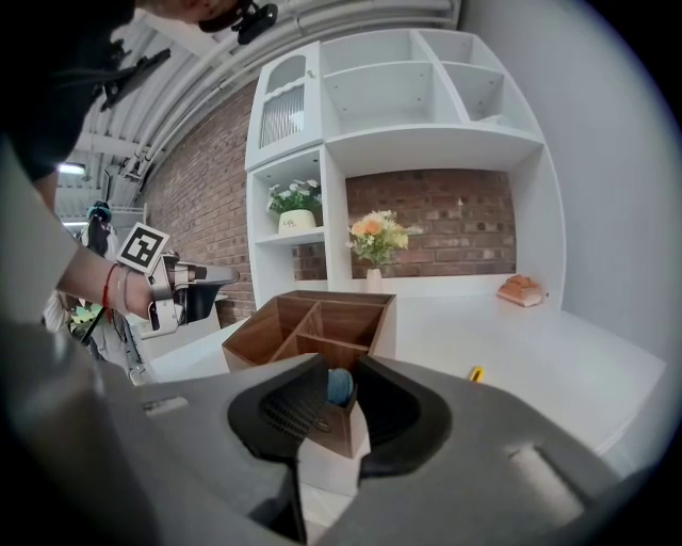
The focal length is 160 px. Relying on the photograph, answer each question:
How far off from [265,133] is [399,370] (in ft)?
2.288

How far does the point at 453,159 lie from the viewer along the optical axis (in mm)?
433

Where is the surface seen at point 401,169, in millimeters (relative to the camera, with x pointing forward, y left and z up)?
(540, -233, 406)

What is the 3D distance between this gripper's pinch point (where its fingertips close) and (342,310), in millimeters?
96

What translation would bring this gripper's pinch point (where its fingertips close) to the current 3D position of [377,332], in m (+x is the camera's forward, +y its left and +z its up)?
(0.035, -0.041, -0.001)

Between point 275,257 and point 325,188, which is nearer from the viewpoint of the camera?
point 325,188

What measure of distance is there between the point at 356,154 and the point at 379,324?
521mm

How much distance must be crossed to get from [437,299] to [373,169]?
0.539 metres

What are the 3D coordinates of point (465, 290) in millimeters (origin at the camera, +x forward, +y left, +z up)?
(518, -467, -65)

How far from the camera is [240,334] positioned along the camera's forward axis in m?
0.196

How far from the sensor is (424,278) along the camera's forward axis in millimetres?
566

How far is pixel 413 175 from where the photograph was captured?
600 millimetres

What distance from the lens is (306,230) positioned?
430mm

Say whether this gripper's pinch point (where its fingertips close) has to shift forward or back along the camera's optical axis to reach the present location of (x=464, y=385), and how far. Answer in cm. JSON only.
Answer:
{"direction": "back", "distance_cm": 5.4}

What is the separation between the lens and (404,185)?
617 millimetres

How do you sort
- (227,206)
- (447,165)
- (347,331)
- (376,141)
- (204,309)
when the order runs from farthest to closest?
(227,206) → (447,165) → (376,141) → (204,309) → (347,331)

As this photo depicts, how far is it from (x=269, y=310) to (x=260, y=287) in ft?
1.031

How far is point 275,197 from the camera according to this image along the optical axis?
48.2cm

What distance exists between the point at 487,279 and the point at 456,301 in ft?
0.558

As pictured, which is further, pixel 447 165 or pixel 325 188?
pixel 447 165

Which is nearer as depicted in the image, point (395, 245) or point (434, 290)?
point (395, 245)

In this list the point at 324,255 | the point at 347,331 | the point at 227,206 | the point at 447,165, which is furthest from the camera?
the point at 227,206

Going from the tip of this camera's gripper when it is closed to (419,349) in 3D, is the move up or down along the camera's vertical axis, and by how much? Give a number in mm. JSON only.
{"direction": "down", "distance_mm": 88}

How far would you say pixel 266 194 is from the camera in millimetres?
535

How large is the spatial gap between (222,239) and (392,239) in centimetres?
109.4

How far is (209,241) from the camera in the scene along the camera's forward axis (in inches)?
38.90

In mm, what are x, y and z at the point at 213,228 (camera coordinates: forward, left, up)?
(960, 920, 323)
